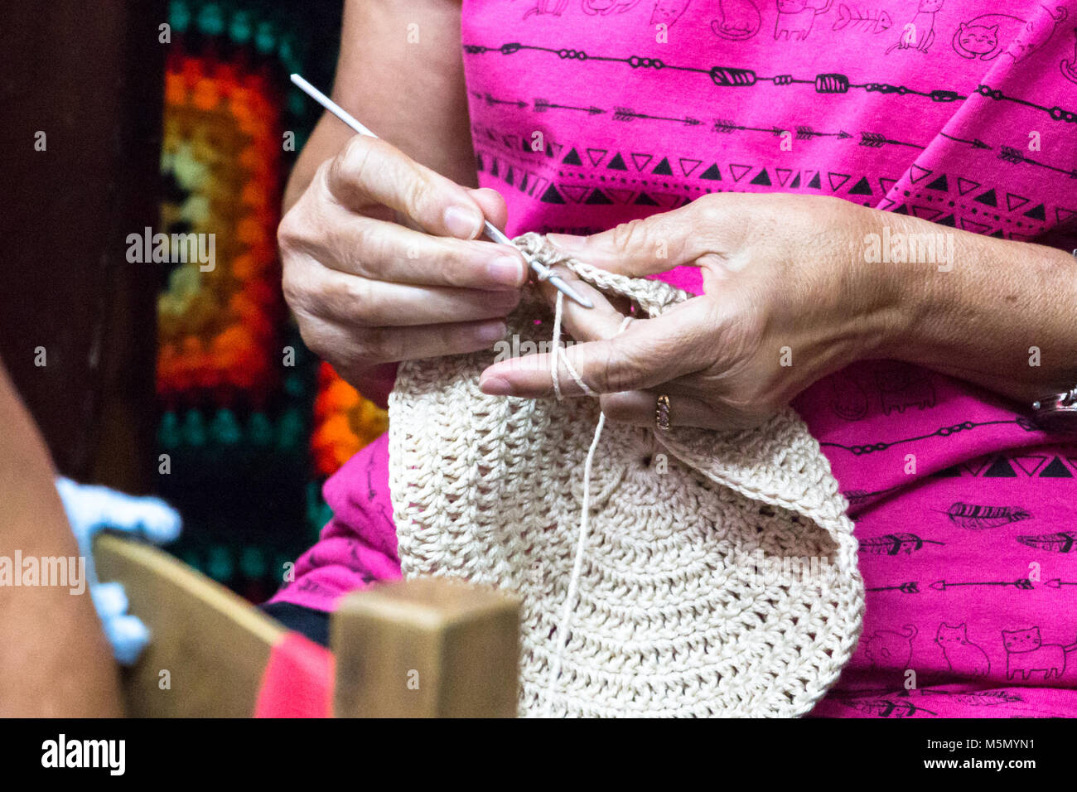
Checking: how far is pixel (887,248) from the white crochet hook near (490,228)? Approximately 145mm.
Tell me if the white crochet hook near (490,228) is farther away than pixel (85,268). No.
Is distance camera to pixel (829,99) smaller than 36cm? No.
